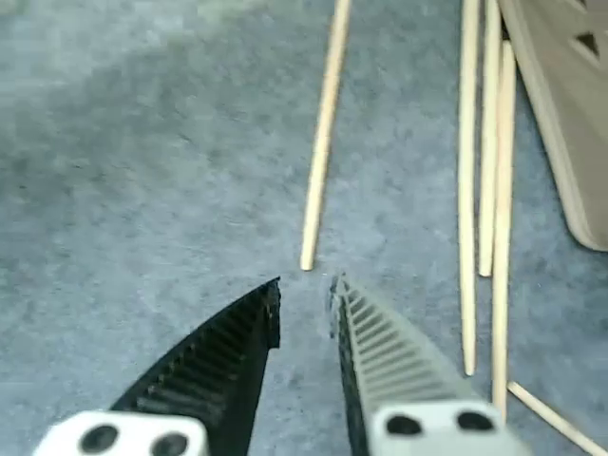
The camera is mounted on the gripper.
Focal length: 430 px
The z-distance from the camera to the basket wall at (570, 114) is 158 mm.
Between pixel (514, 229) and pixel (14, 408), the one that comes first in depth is pixel (514, 229).
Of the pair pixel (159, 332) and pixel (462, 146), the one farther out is pixel (159, 332).
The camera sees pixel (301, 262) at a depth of 176 mm.
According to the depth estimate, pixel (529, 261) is 171 mm from the camera.
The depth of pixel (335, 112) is 166 mm.
